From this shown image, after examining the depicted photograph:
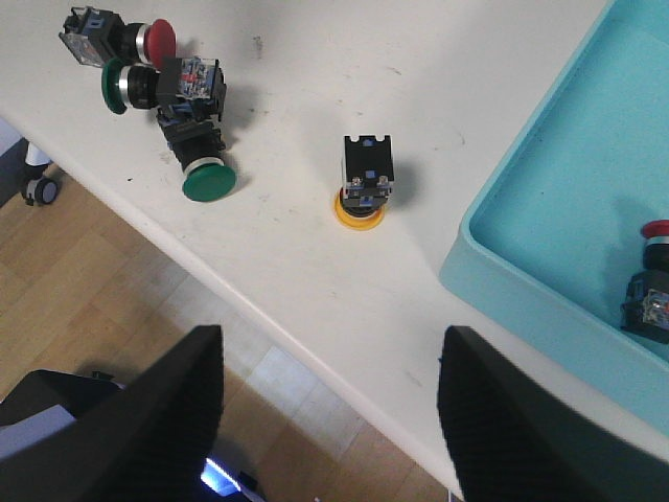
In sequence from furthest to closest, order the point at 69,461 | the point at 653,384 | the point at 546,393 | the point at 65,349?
the point at 65,349 > the point at 653,384 > the point at 546,393 > the point at 69,461

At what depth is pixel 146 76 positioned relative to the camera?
0.36 metres

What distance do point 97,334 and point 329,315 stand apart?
82.4 cm

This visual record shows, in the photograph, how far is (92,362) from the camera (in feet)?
3.35

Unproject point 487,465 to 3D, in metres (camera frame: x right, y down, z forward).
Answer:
(0.025, 0.036, 0.082)

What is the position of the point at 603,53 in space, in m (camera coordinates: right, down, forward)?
(0.230, -0.156, 0.439)

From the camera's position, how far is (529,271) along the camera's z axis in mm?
373

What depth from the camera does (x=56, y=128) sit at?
403 mm

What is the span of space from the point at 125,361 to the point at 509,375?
3.480 feet

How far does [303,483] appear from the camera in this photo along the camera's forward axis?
100.5 cm

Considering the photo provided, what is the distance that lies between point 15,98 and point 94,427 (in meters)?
0.42

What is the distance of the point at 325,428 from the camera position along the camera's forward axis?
1.04 m

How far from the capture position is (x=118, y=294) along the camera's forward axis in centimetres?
105.8

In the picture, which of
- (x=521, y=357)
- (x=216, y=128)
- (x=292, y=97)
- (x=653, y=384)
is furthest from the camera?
(x=292, y=97)

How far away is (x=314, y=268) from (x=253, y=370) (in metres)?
0.75

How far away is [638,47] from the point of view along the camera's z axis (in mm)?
442

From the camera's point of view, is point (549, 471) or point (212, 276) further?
point (212, 276)

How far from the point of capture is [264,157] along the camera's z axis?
0.41m

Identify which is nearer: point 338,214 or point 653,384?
point 653,384

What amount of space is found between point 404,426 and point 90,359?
2.837 feet

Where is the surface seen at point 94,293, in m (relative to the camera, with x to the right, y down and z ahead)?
(-0.481, 0.110, 1.052)

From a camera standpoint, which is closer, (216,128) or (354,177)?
(354,177)

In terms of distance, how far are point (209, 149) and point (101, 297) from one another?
0.79 metres
